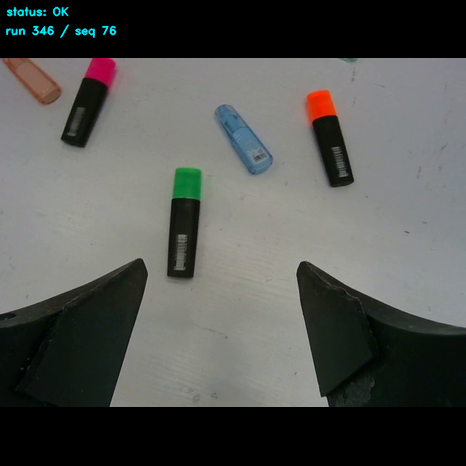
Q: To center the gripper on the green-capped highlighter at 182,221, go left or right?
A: left
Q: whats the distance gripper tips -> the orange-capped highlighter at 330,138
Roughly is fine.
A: 8 in
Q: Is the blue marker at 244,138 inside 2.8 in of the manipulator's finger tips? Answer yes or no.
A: no
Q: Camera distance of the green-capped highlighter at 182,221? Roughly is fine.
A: 10 in
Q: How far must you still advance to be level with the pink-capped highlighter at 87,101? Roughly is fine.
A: 8 in
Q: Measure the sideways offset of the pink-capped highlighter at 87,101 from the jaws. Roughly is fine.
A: left by 6 in
